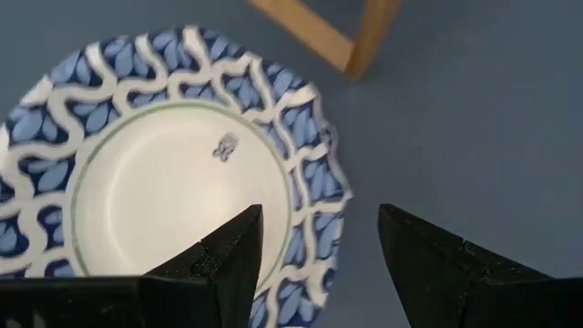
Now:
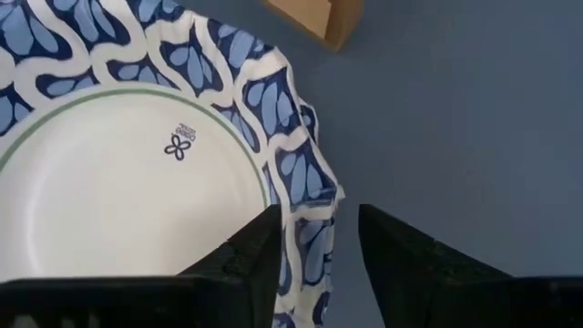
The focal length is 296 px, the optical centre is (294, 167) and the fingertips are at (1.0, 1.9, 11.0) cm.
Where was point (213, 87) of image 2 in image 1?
[256, 109]
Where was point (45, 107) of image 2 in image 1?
[129, 113]
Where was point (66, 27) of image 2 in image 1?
[156, 59]
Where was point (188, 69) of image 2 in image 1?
[238, 94]
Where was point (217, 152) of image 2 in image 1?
[253, 157]
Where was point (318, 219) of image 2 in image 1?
[329, 212]
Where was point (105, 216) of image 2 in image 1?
[163, 202]
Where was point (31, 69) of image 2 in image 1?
[126, 86]
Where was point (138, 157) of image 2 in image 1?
[192, 157]
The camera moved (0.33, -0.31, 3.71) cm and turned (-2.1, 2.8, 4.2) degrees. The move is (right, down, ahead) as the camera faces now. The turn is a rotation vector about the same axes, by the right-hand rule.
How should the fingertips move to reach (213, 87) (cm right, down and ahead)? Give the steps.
Match in image 1: (256, 109)
Lens distortion: small
Corrected for the turn = (256, 109) rotated by (2.1, -2.8, -4.2) degrees = (236, 101)
Shift in x = 236 - 213 = 23 px
Pixels from centre = 236 - 294 = -58 px
Depth = (focal length · move right - pixels from centre · move ahead) / shift = (296 · 0.33 - (-58) · 3.71) / 23 = (97.68 - (-215.18)) / 23 = 312.86 / 23 = 13.6 cm
Right of the camera = (x - centre x) · depth / focal length = (213 - 294) · 13.6 / 296 = -3.7 cm
Down from the camera = (y - centre y) · depth / focal length = (87 - 167) · 13.6 / 296 = -3.7 cm
From the fingertips = (right, down, depth) - fingertips = (-3.7, -3.7, 13.6) - (1.0, 1.9, 11.0) = (-4.7, -5.6, 2.6) cm
Between the fingers? no
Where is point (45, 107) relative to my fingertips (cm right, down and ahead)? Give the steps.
Match in image 1: (129, 113)
Lens distortion: small
Corrected for the turn = (129, 113) rotated by (2.1, -2.8, -4.2) degrees = (104, 113)
Shift in x = 104 - 45 = 59 px
Pixels from centre = 104 - 294 = -190 px
Depth = (focal length · move right - pixels from centre · move ahead) / shift = (296 · 0.33 - (-190) · 3.71) / 59 = (97.68 - (-704.9)) / 59 = 802.58 / 59 = 13.6 cm
Right of the camera ≈ -11.6 cm
Down from the camera ≈ -2.8 cm
From the fingertips = (right, down, depth) - fingertips = (-11.6, -2.8, 13.6) - (1.0, 1.9, 11.0) = (-12.6, -4.7, 2.6) cm
Between the fingers? no
